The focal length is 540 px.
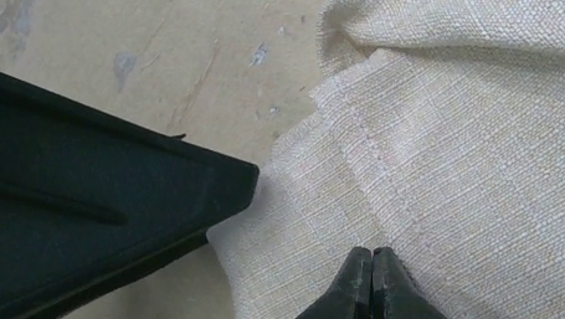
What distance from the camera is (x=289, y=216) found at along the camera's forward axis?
0.163 m

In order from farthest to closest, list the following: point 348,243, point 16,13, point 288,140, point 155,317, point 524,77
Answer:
point 16,13, point 155,317, point 288,140, point 348,243, point 524,77

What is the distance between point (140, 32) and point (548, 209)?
0.194m

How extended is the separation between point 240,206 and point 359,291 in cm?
5.0

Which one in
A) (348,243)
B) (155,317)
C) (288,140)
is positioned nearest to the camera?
(348,243)

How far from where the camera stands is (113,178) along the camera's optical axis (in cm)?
14.0

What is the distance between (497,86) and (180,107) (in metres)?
0.137

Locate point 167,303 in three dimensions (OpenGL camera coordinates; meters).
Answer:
(-0.044, -0.056, -0.215)

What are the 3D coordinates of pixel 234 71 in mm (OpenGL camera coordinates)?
(-17, 32, -208)

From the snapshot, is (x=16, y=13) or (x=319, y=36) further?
(x=16, y=13)

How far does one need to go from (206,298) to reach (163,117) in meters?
0.078

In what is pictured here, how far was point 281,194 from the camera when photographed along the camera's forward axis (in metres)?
0.166

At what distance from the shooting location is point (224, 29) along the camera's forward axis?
0.706ft

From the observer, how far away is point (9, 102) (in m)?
0.137

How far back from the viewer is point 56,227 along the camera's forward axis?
0.443 ft

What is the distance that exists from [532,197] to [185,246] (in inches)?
4.33

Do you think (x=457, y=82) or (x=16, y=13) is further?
(x=16, y=13)

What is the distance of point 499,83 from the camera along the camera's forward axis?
12.4 cm

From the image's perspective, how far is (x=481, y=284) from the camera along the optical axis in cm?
12.3

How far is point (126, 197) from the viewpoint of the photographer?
0.140 metres

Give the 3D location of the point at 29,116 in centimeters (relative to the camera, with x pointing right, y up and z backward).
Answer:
(-5.8, 1.0, -13.8)

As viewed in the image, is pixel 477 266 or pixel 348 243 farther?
pixel 348 243

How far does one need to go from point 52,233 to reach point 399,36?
9.5 centimetres
